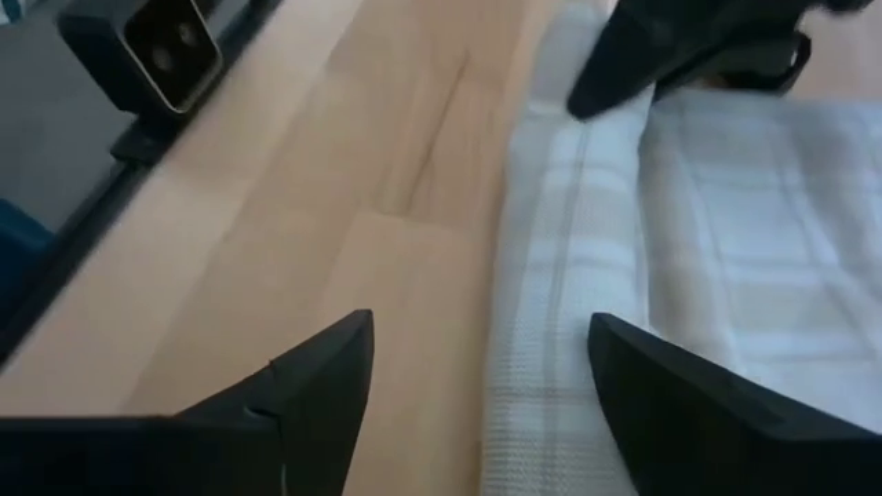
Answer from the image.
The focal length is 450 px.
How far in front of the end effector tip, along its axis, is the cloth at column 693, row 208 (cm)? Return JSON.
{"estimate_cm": 7.7}
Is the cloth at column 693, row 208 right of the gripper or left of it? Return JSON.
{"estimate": "right"}
